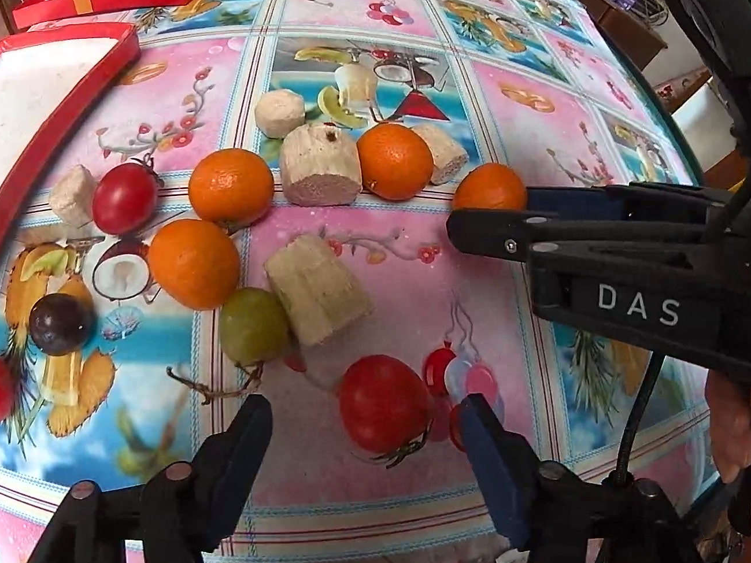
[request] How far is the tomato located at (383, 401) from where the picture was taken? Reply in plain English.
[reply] 0.111 m or so.
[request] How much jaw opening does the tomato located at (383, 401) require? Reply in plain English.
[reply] Looks like 0.030 m.
